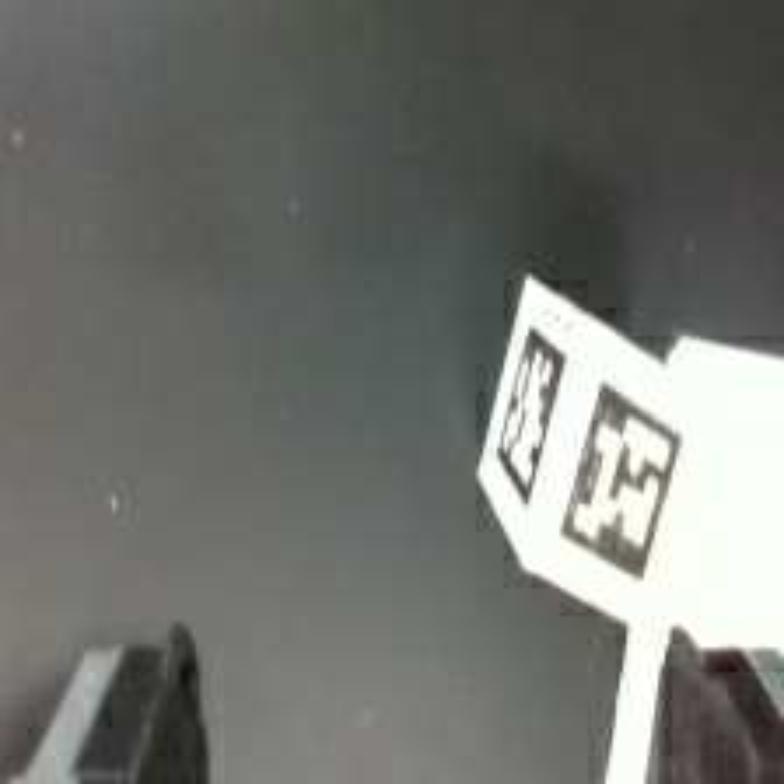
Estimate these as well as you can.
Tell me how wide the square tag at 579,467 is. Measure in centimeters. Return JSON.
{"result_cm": 3.9}
